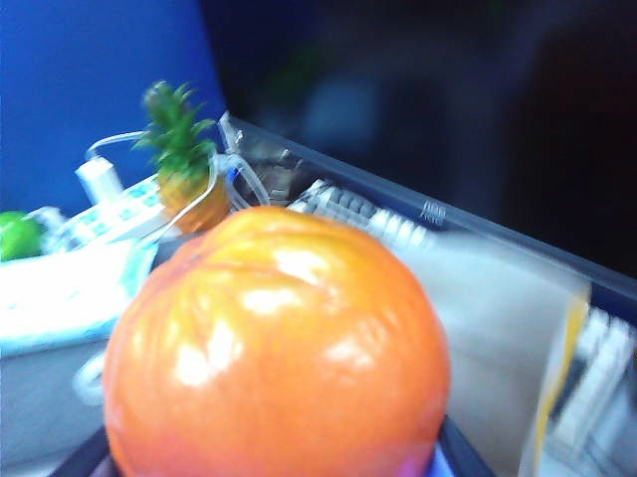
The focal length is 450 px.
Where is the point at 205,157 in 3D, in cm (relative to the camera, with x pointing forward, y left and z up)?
(62.1, 16.3, 10.9)

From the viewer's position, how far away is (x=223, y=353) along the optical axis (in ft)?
0.231

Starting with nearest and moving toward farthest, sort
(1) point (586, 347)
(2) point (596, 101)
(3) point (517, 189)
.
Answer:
(2) point (596, 101) → (3) point (517, 189) → (1) point (586, 347)

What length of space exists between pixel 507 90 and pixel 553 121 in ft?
0.121

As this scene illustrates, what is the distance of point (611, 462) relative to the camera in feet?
1.328

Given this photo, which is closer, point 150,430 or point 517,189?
point 150,430

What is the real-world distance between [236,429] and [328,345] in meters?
0.019

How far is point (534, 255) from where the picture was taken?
380 millimetres

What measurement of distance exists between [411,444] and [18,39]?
2.260ft

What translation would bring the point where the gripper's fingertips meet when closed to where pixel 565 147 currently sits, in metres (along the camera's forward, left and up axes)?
(0.208, -0.170, 0.097)

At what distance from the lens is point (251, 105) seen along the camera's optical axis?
534 mm

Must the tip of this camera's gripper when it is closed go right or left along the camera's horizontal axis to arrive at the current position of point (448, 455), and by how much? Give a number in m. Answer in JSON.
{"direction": "right", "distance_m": 0.032}

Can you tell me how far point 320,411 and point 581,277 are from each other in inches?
13.88

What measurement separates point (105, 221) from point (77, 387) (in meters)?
0.284

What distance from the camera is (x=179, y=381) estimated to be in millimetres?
70

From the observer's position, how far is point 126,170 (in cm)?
72.9

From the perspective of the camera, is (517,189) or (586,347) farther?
(586,347)

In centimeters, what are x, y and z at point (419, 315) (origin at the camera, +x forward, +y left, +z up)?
(8.7, -1.8, -1.5)

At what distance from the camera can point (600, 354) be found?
0.434 metres

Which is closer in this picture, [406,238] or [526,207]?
[526,207]

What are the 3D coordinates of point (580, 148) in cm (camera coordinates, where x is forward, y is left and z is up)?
(29.7, -16.7, 5.8)

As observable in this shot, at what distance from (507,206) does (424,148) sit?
0.084 metres

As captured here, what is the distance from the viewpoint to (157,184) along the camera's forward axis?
0.644 meters

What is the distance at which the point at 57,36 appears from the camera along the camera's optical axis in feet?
1.925

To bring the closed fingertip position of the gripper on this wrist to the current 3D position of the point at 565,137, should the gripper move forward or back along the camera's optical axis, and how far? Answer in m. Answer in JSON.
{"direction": "forward", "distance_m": 0.204}

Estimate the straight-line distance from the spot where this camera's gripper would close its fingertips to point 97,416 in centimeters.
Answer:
45.3

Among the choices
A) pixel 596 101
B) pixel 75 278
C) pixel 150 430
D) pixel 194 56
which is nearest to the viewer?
pixel 150 430
